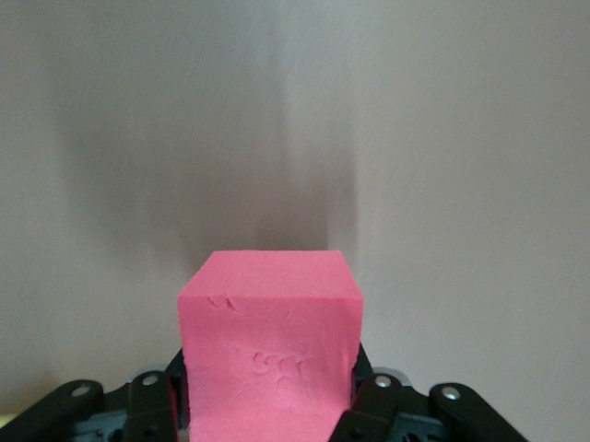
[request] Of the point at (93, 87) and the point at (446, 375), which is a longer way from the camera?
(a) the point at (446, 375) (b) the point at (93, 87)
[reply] a
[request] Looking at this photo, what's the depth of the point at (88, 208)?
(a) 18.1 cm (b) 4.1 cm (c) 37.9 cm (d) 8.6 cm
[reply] a
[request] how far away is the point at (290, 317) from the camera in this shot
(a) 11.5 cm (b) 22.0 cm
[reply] a
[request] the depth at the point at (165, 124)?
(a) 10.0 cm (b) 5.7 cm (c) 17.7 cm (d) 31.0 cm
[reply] c
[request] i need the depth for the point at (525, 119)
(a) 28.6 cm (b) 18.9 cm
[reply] b
